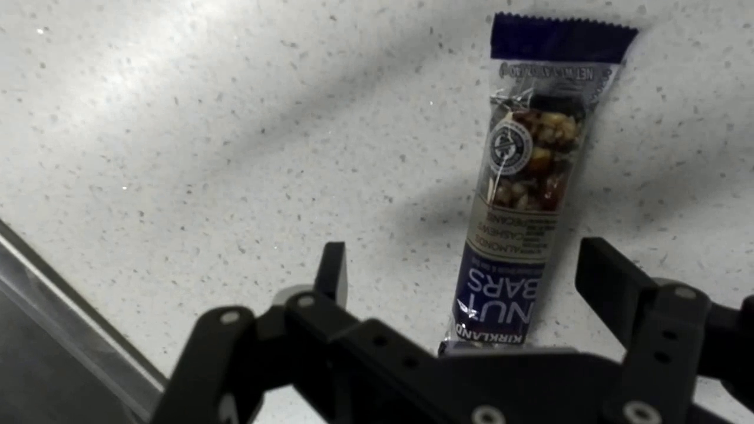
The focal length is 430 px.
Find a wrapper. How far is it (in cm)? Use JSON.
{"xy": [556, 56], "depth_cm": 14.7}
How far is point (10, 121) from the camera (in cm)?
20.1
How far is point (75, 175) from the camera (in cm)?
20.9
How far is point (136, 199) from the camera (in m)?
0.210
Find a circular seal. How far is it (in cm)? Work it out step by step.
Location: (511, 143)
Opposite edges: (510, 120), (510, 174)
Size in pixels = 174 - 120 = 54 px
Physical size ≈ 2.0 cm
Distance from the camera = focal length * physical size / size in pixels = 430 * 2.0 / 54 = 15.9 cm
